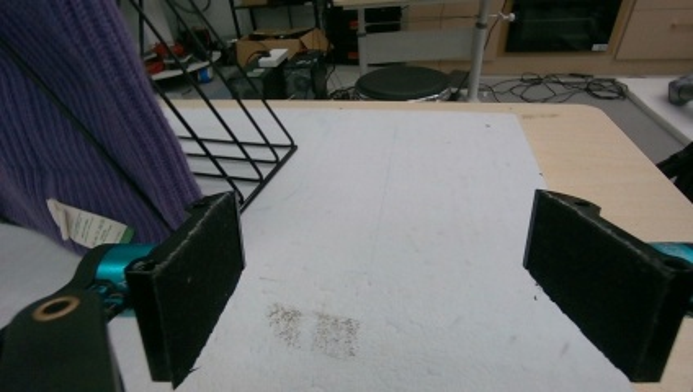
What's the range from the camera to the beanie located at <74, 129> (cm)? Answer in JSON.
=> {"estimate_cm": 20.0}
Depth reading at pixel <456, 316> (cm)? Answer in JSON.
=> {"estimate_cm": 18.6}
pixel <167, 316> or pixel <443, 67> nearer to camera
Answer in JSON.
=> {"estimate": "pixel <167, 316>"}
Depth reading at pixel <631, 28> (cm)? Answer in JSON.
=> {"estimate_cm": 209.4}
distance camera pixel <15, 152>
Answer in cm. Answer in JSON.
=> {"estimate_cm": 21.7}
